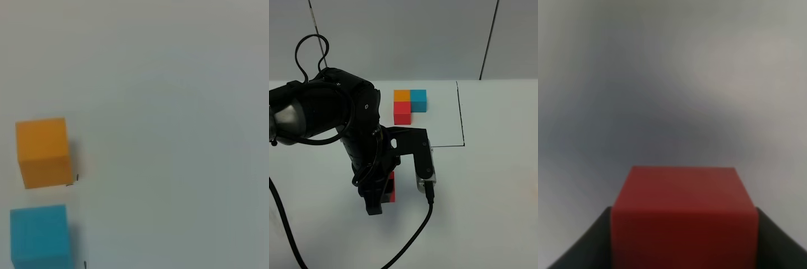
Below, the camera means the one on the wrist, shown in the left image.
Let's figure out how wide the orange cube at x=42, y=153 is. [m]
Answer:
approx. 0.041 metres
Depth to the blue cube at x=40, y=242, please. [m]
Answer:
approx. 0.359 metres
